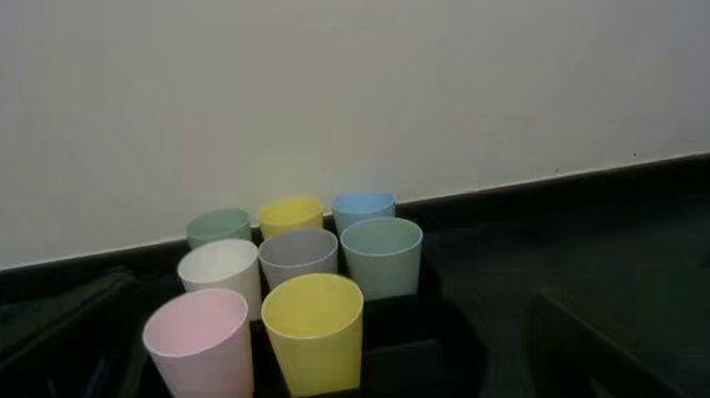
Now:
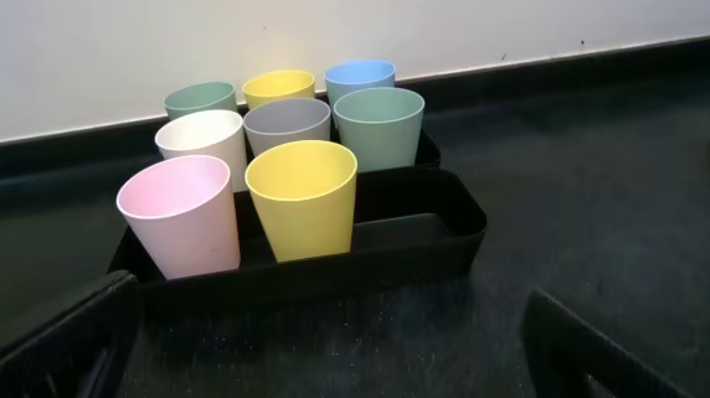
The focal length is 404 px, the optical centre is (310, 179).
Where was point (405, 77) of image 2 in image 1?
[407, 200]
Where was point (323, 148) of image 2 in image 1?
[331, 283]
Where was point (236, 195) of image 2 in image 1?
[251, 325]
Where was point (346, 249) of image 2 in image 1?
[356, 385]
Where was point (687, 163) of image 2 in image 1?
[679, 284]
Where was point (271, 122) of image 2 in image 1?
[283, 254]
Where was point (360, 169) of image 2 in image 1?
[367, 300]
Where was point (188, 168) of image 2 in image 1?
[208, 302]
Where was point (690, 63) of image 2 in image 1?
[668, 183]
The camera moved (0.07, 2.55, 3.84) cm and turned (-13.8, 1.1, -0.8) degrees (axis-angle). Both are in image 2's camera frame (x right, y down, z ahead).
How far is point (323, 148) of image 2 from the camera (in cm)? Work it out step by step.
Same point in image 1: (331, 283)
Lens distortion: small
Corrected for the turn = (331, 283) rotated by (13.8, -1.1, 0.8) degrees = (322, 184)
Disparity in y = 184 - 148 = 36 px
Pixels from centre = 184 - 179 = 5 px
Depth = (focal length * move down - pixels from centre * move ahead) / disparity = (404 * 2.55 - 5 * 3.84) / 36 = (1030.2 - 19.2) / 36 = 1011 / 36 = 28.1 cm
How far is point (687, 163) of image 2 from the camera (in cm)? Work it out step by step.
Same point in image 1: (679, 284)
Lens distortion: small
Corrected for the turn = (679, 284) rotated by (13.8, -1.1, 0.8) degrees = (652, 188)
Disparity in x = 652 - 687 = -35 px
Pixels from centre = 652 - 310 = 342 px
Depth = (focal length * move right - pixels from centre * move ahead) / disparity = (404 * 0.07 - 342 * 3.84) / (-35) = (28.28 - 1313.28) / (-35) = -1285 / (-35) = 36.7 cm
